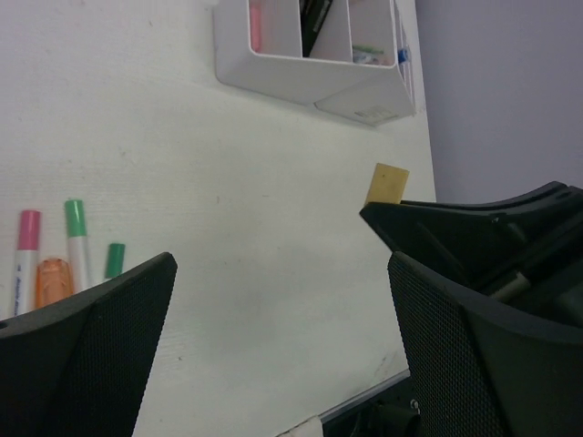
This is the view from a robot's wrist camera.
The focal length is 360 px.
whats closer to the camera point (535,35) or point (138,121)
point (138,121)
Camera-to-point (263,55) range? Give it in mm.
341
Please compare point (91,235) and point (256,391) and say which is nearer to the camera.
point (91,235)
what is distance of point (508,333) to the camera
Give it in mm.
71
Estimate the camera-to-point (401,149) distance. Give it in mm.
615
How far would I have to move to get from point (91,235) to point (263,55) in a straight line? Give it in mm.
227
